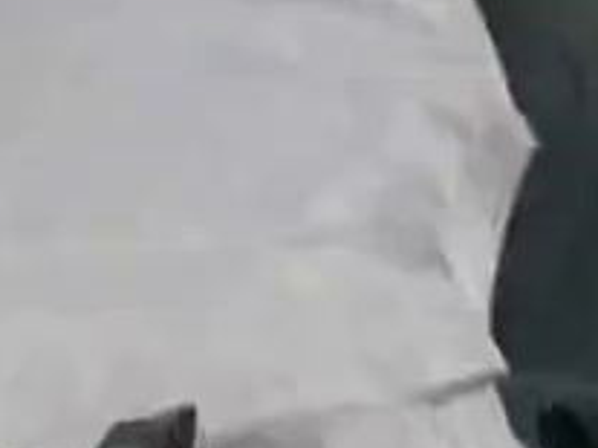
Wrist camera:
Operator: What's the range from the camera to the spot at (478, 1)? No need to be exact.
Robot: 20 in
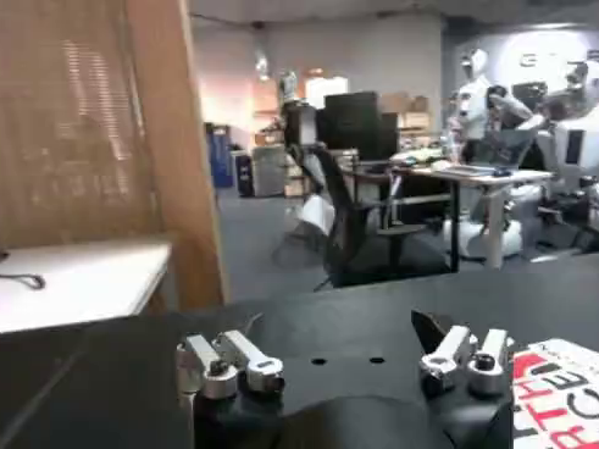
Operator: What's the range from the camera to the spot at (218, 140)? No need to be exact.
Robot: 250 in
